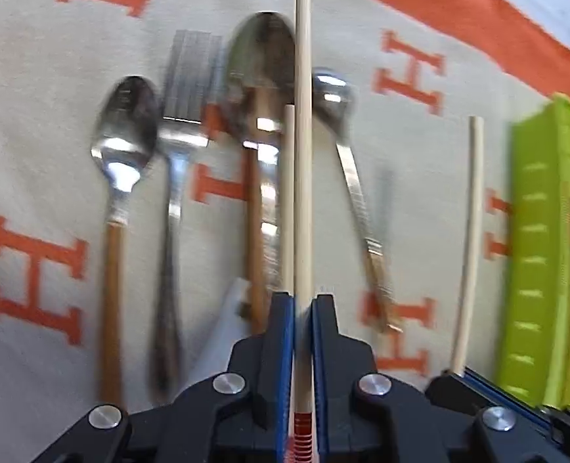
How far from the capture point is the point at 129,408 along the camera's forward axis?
14.7cm

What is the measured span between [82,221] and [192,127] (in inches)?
2.37

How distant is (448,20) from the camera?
0.222m

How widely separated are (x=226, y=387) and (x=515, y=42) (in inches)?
12.19

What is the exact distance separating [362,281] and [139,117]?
0.122 metres

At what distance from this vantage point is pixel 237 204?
6.66 inches

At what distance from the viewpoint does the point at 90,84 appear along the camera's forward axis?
0.150 meters

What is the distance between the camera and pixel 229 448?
0.228ft

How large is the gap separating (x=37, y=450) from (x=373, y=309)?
16.9 centimetres

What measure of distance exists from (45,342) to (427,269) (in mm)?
182

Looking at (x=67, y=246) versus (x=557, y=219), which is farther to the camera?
(x=557, y=219)

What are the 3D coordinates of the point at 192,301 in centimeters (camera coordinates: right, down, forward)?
(-3.8, 2.9, 16.0)

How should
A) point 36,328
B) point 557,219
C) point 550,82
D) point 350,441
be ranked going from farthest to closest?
point 550,82 > point 557,219 > point 36,328 > point 350,441

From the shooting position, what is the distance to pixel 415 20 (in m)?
0.212

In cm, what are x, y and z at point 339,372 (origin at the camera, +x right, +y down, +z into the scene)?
(1.2, 3.2, 8.7)

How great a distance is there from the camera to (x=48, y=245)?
141 millimetres

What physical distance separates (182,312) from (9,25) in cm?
15.2

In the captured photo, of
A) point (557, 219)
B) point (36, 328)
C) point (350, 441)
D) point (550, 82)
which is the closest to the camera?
point (350, 441)

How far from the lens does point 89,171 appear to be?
0.488ft

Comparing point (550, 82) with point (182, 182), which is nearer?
point (182, 182)

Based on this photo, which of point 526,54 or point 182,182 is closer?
point 182,182

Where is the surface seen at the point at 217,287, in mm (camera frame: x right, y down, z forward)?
(-28, 23, 164)

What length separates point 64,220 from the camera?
0.473 feet
